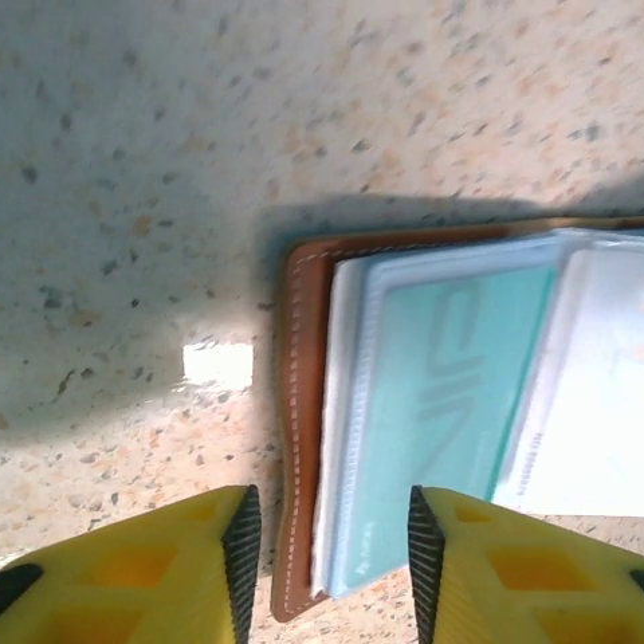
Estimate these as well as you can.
[request] How far in the gripper's pointing direction does the teal credit card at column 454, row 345 lie beyond the fingertips, in m? Return JSON.
[reply] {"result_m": 0.038}
[request] For the next grasp on the teal credit card, shift left or shift right? Return JSON.
[reply] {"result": "right"}
